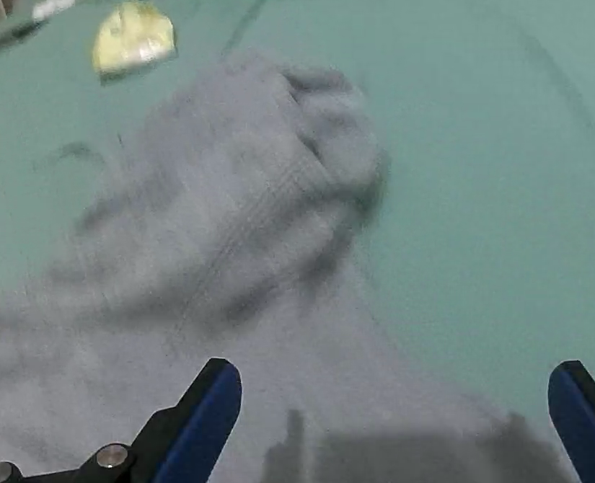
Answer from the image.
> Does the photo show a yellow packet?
Yes
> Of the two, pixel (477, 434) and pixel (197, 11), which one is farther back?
Pixel (197, 11)
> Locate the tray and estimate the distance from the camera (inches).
Tray not found
